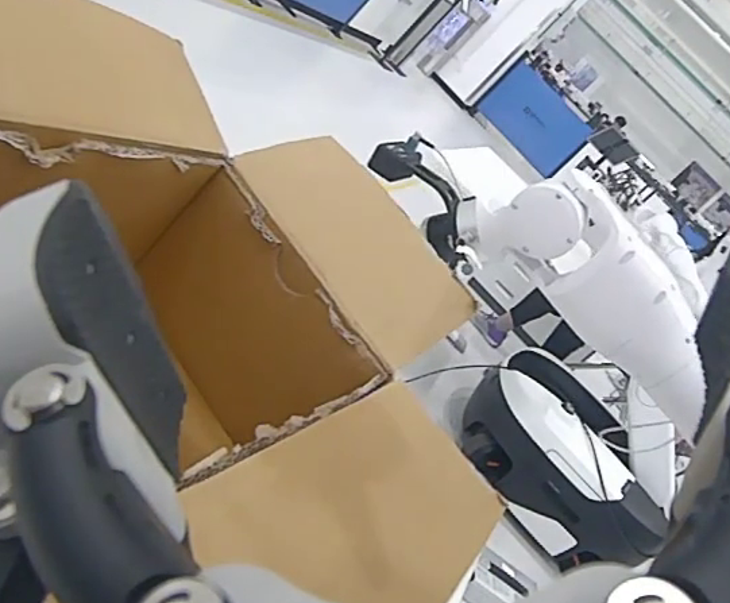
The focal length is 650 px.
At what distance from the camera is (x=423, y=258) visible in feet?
1.91

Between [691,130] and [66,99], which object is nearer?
[66,99]

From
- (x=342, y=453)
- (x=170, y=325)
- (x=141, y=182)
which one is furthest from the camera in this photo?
(x=170, y=325)

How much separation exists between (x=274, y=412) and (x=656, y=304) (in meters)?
0.36

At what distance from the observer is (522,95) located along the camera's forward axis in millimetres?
7805

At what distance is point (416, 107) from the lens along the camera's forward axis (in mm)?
5860

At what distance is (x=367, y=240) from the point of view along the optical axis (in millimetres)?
564

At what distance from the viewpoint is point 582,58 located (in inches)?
357.94

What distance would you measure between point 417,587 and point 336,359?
198mm

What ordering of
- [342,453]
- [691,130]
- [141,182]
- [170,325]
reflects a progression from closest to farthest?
[342,453]
[141,182]
[170,325]
[691,130]

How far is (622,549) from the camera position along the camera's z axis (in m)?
1.92

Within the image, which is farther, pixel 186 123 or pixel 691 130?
pixel 691 130

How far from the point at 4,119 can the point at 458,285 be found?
37.3cm

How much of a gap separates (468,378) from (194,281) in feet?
6.71

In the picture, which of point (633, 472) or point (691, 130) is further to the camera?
point (691, 130)

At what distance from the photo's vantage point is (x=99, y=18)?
0.47 meters

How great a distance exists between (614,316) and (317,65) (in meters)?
4.21

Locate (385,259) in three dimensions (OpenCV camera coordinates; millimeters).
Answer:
(19, -37, 562)

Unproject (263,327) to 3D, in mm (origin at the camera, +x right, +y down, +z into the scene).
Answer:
(-82, 20, 550)

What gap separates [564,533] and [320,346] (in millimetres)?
1742

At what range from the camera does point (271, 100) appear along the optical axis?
3.23 m

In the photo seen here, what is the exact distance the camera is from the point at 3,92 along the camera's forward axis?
377mm

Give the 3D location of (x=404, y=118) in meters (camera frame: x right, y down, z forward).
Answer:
(0.327, -1.516, 5.201)
